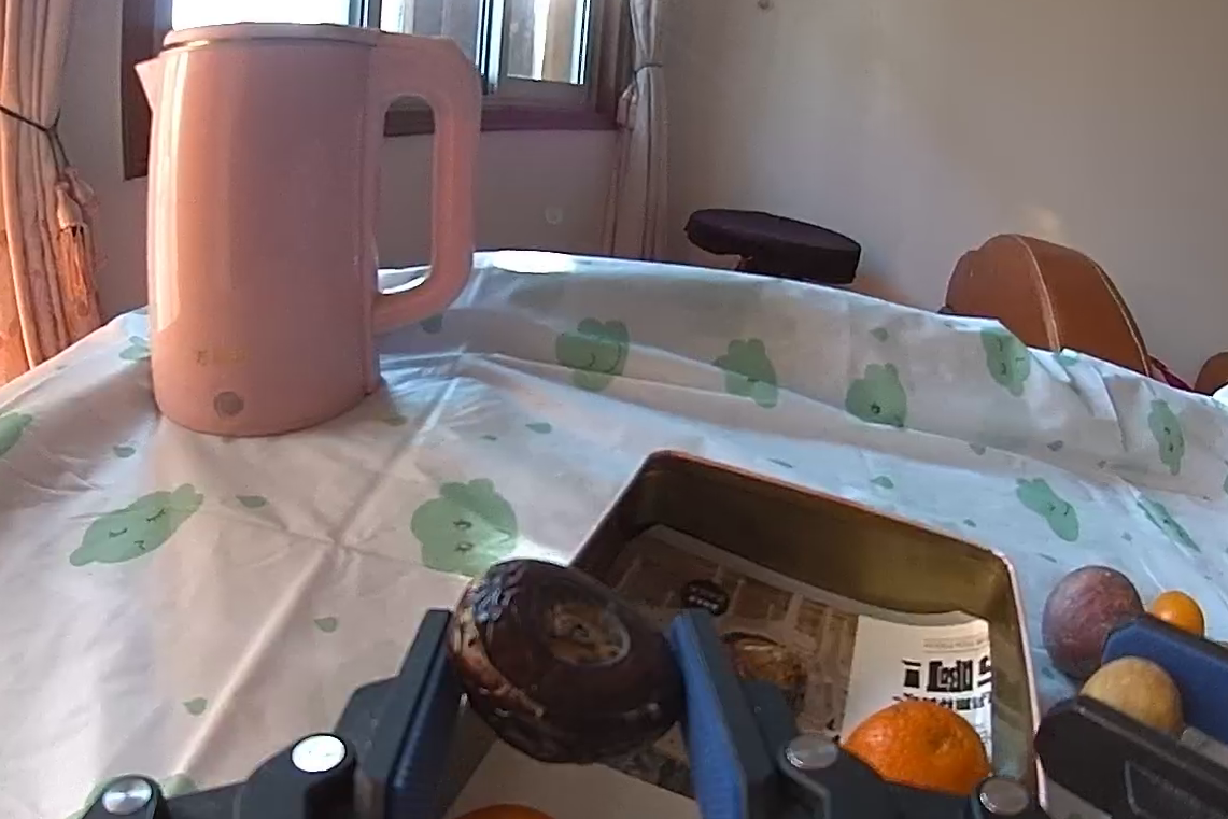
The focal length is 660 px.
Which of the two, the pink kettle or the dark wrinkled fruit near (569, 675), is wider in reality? the pink kettle
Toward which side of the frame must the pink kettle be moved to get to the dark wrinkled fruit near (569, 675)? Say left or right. right
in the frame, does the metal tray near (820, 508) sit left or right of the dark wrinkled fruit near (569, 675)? right
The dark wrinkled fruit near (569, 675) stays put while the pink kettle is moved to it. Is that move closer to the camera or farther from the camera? closer
